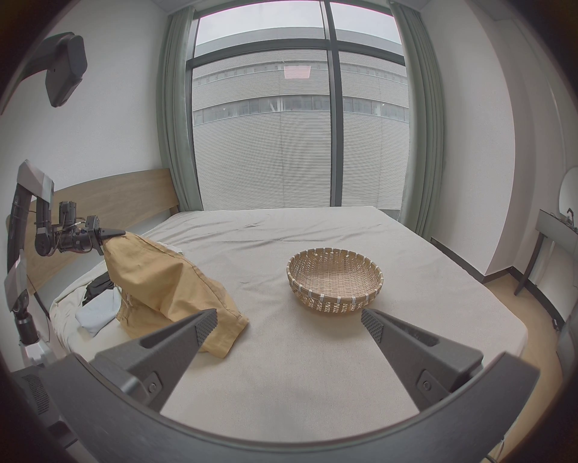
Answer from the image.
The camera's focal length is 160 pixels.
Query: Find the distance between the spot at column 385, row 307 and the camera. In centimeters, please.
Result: 36.3cm
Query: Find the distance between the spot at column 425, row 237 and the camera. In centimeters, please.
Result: 128.0cm
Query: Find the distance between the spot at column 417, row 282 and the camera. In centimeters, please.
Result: 43.2cm
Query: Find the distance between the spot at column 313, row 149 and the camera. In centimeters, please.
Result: 132.1cm
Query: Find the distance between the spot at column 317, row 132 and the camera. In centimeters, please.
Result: 126.1cm
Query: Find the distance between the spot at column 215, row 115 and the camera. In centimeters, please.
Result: 120.7cm
